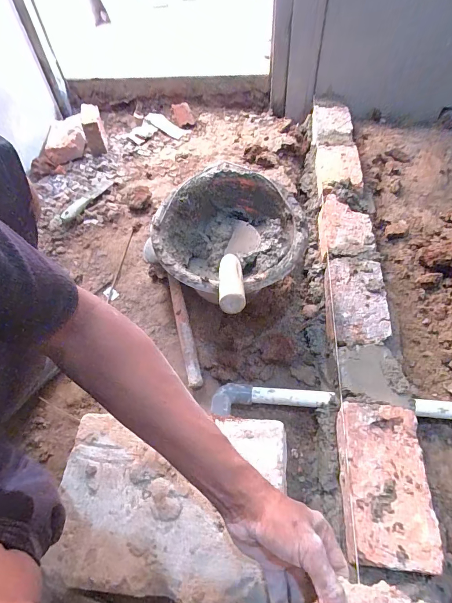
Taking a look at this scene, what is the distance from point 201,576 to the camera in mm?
379

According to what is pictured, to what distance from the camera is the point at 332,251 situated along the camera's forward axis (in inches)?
27.29

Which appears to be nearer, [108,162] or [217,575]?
[217,575]

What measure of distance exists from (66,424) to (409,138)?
112.3 centimetres

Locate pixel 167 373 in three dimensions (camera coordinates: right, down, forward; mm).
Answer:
(-58, 72, 341)

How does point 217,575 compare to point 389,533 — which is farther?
point 389,533

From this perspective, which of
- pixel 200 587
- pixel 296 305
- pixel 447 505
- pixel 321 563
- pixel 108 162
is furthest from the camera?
pixel 108 162

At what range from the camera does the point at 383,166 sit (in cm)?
89.7

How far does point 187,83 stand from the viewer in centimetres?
116.8

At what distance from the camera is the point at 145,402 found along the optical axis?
0.321 metres

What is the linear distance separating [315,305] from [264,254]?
0.189m

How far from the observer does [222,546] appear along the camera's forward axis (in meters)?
0.389

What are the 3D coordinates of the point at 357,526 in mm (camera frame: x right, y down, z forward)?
(162, 277, 421)

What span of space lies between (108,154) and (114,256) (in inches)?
17.50

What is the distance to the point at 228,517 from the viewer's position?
12.84 inches

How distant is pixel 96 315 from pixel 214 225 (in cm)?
41.0

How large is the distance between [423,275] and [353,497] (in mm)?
469

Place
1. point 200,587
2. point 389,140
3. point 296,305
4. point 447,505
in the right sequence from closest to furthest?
point 200,587 → point 447,505 → point 296,305 → point 389,140

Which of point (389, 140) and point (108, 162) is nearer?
point (389, 140)

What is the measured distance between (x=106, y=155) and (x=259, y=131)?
479 mm

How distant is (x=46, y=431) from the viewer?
58.4cm

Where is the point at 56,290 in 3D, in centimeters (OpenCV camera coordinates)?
(-13.7, -0.9, 27.5)

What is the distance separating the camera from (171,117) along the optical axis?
1.156 metres
